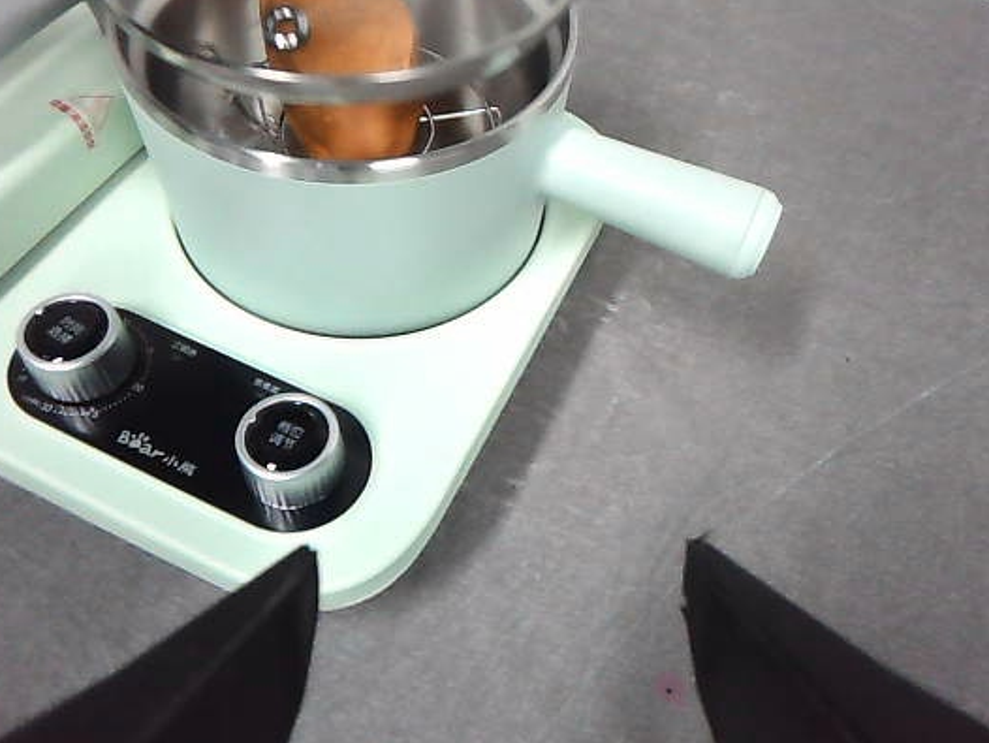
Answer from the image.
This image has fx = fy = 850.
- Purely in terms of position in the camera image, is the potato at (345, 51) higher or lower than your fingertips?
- Higher
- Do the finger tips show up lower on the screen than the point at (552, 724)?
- Nope
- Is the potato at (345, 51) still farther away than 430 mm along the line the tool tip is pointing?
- Nope
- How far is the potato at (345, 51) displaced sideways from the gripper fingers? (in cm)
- 5.0 cm left
